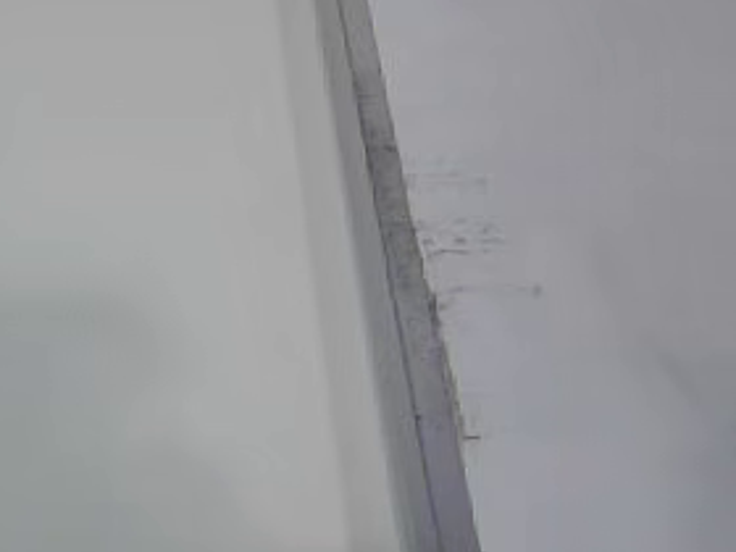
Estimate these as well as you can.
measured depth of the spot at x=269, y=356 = 38.8 cm
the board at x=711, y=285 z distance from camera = 40.1 cm
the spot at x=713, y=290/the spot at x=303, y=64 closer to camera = The spot at x=713, y=290
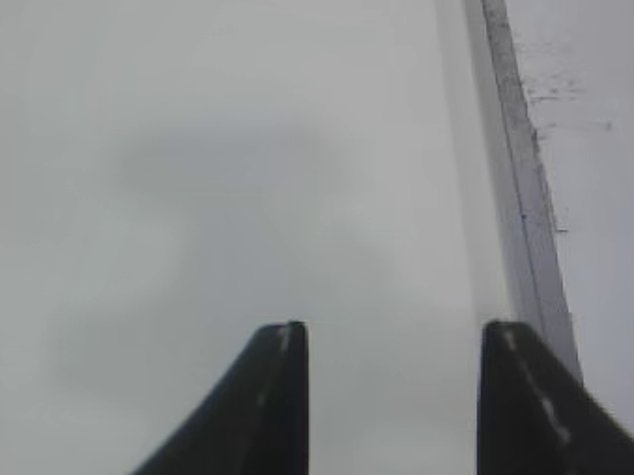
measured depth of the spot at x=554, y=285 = 34.4 cm
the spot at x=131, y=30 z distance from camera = 45.5 cm
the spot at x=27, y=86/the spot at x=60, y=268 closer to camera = The spot at x=60, y=268
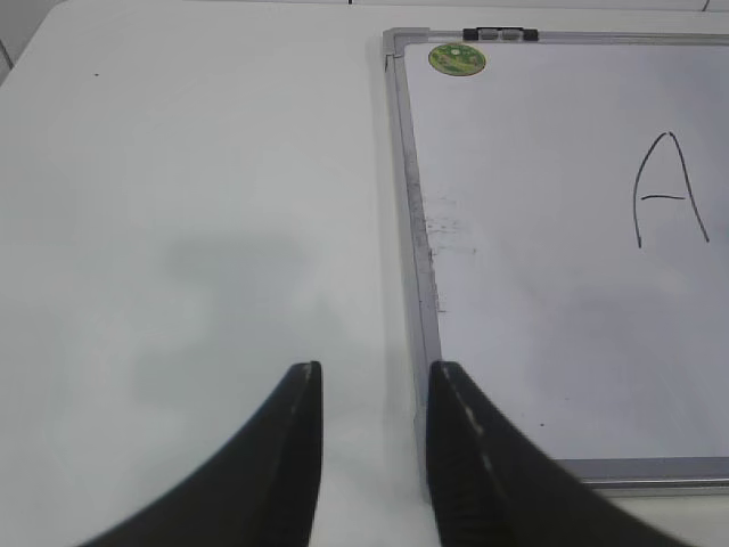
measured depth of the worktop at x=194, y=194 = 43.0 cm
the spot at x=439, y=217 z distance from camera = 41.4 cm
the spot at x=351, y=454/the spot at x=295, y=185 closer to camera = The spot at x=351, y=454
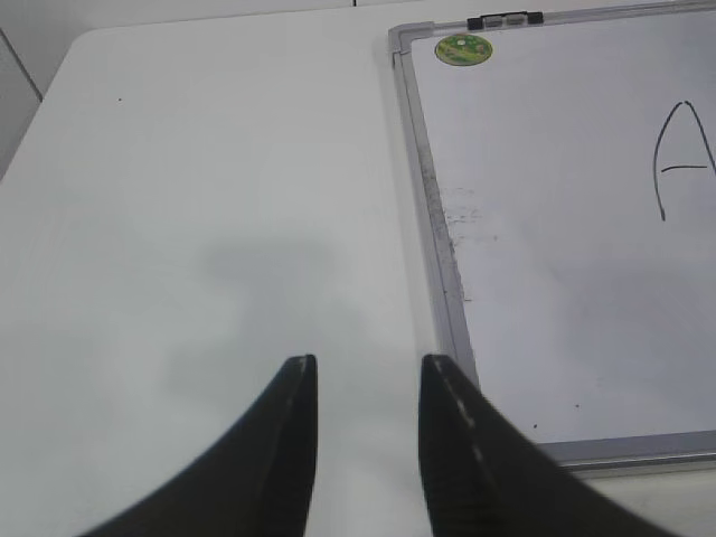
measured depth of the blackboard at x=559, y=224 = 39.4 cm
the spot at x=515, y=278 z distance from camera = 36.9 cm
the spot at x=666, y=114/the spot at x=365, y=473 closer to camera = The spot at x=365, y=473
